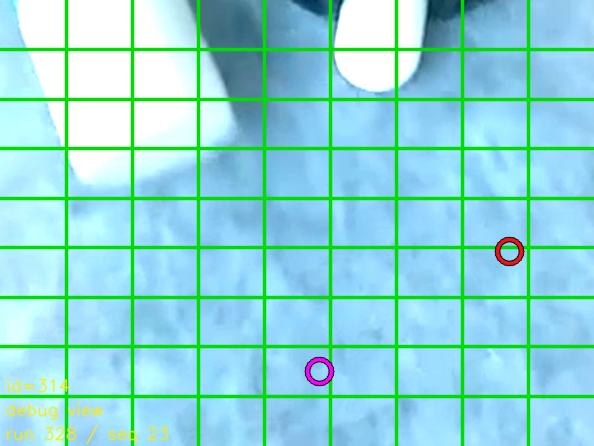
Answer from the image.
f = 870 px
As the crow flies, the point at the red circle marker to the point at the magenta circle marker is 2.8 cm.
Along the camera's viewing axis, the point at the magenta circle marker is 10.9 cm out.
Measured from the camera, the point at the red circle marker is 11.1 cm away.
